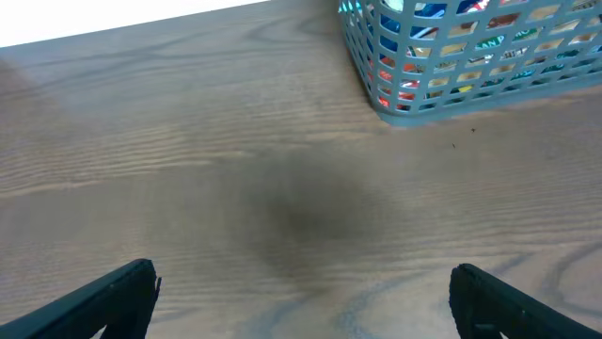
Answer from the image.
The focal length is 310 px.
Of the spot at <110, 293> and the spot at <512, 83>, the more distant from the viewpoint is the spot at <512, 83>.
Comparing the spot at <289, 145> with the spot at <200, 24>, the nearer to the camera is the spot at <289, 145>.
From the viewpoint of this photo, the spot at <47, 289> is three hundred fifty-four millimetres away.
